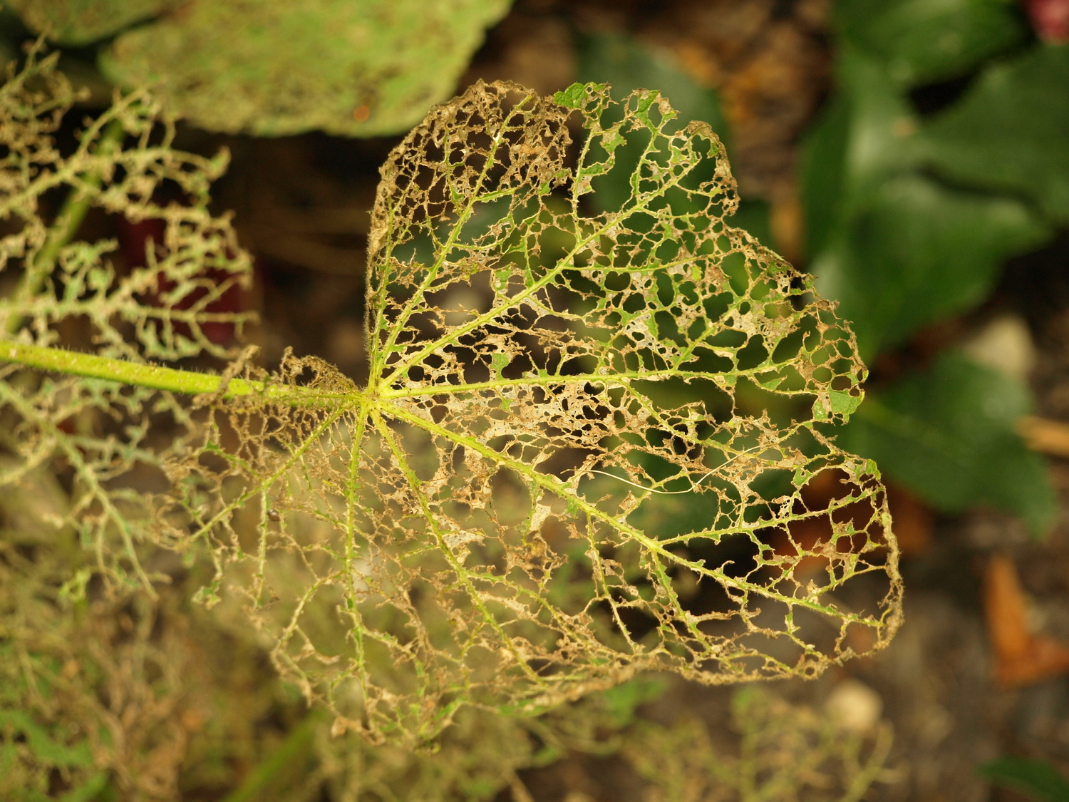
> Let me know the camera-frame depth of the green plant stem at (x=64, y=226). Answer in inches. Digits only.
6.2
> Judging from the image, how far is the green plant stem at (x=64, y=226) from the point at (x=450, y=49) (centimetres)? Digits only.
7.0
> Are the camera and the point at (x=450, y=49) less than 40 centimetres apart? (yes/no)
Yes
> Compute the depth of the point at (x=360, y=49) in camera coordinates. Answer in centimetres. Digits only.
18.7
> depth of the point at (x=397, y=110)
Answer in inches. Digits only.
7.1
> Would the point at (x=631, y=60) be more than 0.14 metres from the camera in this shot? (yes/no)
Yes
